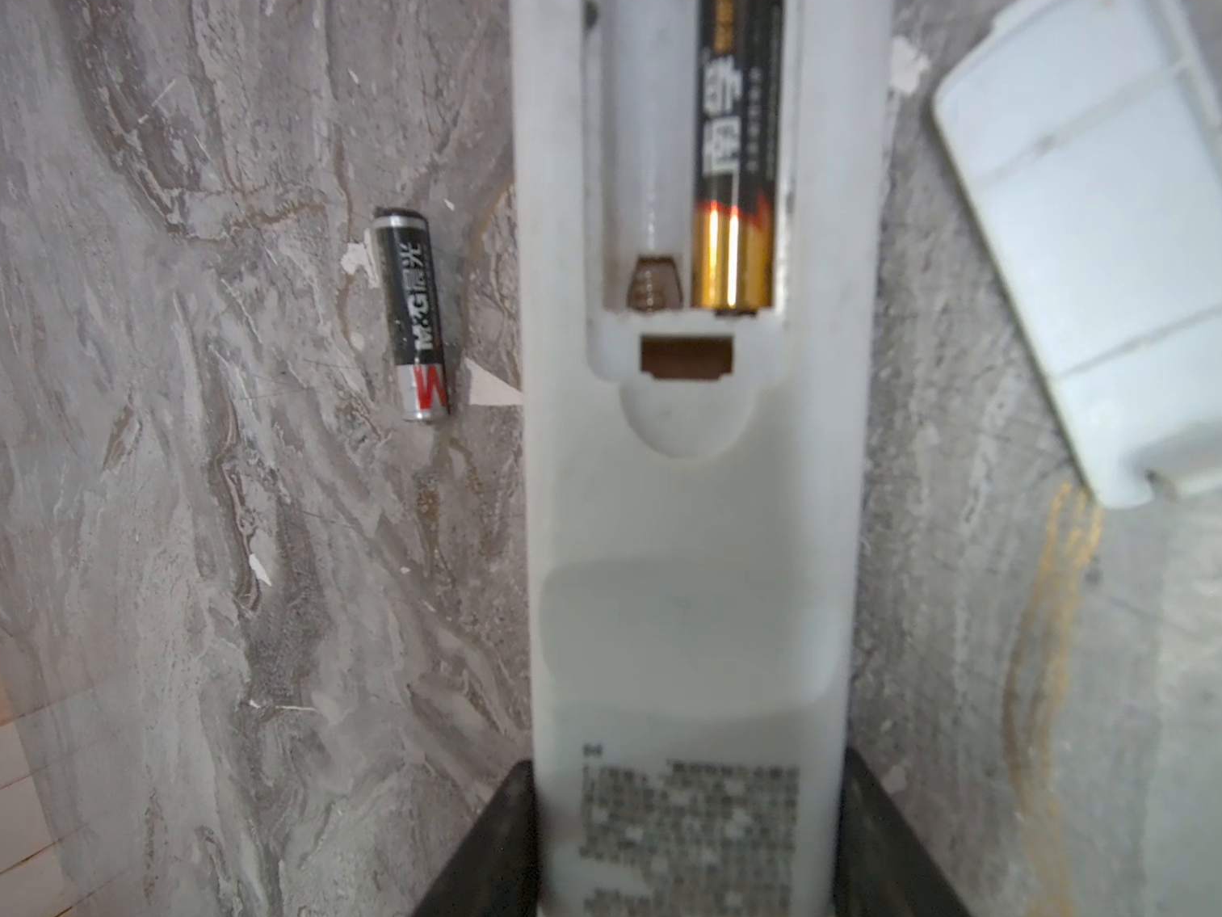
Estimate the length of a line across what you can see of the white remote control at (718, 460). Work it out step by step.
Real size ≈ 4.5 cm
Opposite edges: (525, 460), (863, 460)
Apparent size = 863 - 525 = 338 px
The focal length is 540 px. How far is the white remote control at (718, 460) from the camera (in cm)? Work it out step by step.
Distance = focal length × real size / apparent size = 540 × 4.5 / 338 = 7.2 cm
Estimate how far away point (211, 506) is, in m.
0.20
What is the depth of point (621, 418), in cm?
7.1
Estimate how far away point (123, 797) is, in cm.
32.1
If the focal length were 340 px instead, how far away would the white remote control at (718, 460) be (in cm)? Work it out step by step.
Distance = focal length × real size / apparent size = 340 × 4.5 / 338 = 4.5 cm
